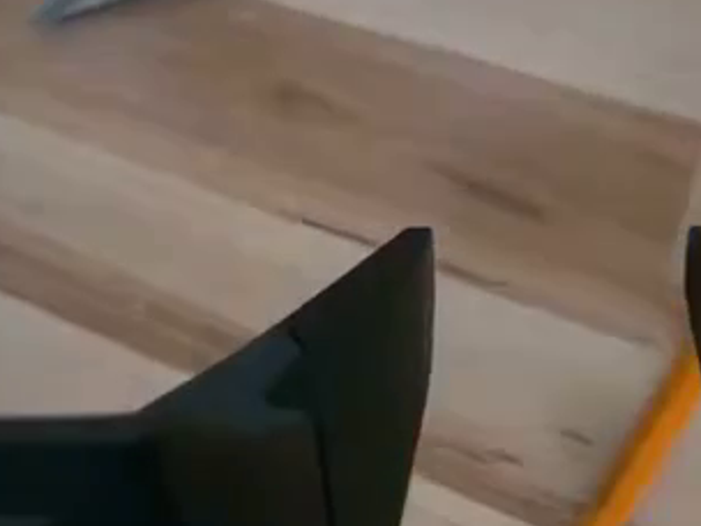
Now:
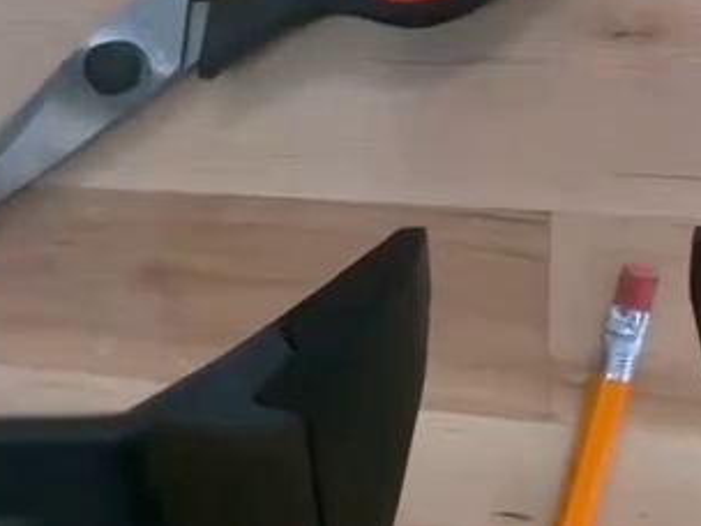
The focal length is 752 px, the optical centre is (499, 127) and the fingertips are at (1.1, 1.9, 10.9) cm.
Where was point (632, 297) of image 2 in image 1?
out of view
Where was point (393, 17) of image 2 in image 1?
out of view
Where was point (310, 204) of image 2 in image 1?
[460, 59]
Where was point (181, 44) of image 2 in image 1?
out of view
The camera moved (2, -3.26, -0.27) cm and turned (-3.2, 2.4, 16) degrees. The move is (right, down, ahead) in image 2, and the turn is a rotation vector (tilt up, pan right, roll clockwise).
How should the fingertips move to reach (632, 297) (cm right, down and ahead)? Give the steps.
Same point in image 1: out of view, so can't triangulate
Depth ≈ 13.6 cm
Right of the camera = (x - centre x) × depth / focal length = (632 - 499) × 13.6 / 752 = 2.4 cm
Down from the camera = (y - centre y) × depth / focal length = (297 - 127) × 13.6 / 752 = 3.1 cm
Offset = (right, down, depth) - fingertips = (2.4, 3.1, 13.6) - (1.1, 1.9, 10.9) = (1.3, 1.2, 2.7) cm
Between the fingers? no
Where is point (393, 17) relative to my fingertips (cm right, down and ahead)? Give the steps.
Same point in image 1: out of view, so can't triangulate
Depth ≈ 12.7 cm
Right of the camera = (x - centre x) × depth / focal length = (393 - 499) × 12.7 / 752 = -1.8 cm
Down from the camera = (y - centre y) × depth / focal length = (17 - 127) × 12.7 / 752 = -1.9 cm
Offset = (right, down, depth) - fingertips = (-1.8, -1.9, 12.7) - (1.1, 1.9, 10.9) = (-2.9, -3.8, 1.8) cm
Between the fingers? no
